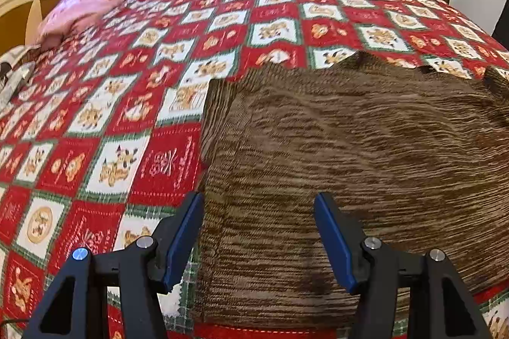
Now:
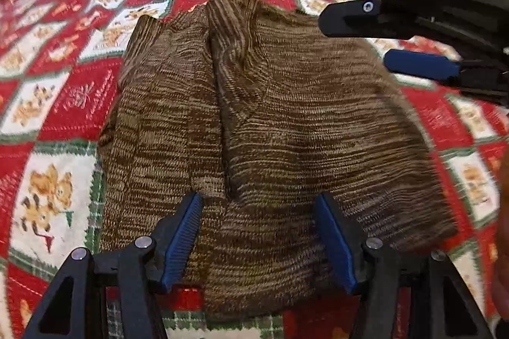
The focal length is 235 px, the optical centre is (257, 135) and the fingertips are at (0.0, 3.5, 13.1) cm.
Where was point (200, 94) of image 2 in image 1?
[278, 170]
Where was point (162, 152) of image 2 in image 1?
[247, 223]
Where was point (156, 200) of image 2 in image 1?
[242, 263]
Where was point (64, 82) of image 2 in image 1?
[145, 145]
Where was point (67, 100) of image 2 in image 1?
[152, 166]
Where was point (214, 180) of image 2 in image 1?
[293, 246]
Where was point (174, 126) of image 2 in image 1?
[256, 201]
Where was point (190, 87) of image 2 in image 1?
[269, 161]
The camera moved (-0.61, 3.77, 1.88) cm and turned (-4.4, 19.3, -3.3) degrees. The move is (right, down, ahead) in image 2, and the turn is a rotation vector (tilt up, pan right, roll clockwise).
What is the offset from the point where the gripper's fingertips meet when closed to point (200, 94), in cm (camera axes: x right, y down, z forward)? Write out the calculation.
Same point in image 1: (278, 170)
Lens distortion: small
Corrected for the turn = (278, 170) rotated by (4.4, -19.3, 3.3) degrees = (196, 151)
Parallax in y = 151 - 94 = 57 px
Pixels from centre = 151 - 135 = 16 px
Depth = (focal length * move down - pixels from centre * move ahead) / parallax = (235 * 3.77 - 16 * 1.88) / 57 = (885.95 - 30.08) / 57 = 855.87 / 57 = 15.0 cm
Right of the camera = (x - centre x) * depth / focal length = (200 - 257) * 15.0 / 235 = -3.6 cm
Down from the camera = (y - centre y) * depth / focal length = (94 - 135) * 15.0 / 235 = -2.6 cm
Offset = (right, down, depth) - fingertips = (-3.6, -2.6, 15.0) - (0.0, 3.5, 13.1) = (-3.6, -6.1, 1.9) cm
Between the fingers? no
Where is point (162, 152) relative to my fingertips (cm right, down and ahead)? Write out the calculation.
Same point in image 1: (247, 223)
Lens distortion: too large to triangulate
Estimated depth ≈ 12.4 cm
Right of the camera ≈ -5.3 cm
Down from the camera ≈ 0.9 cm
Offset = (right, down, depth) - fingertips = (-5.3, 0.9, 12.4) - (0.0, 3.5, 13.1) = (-5.3, -2.6, -0.7) cm
Between the fingers? no
